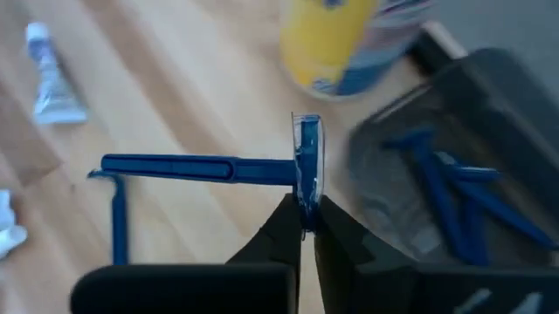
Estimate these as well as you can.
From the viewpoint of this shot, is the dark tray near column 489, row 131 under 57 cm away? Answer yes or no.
Yes.
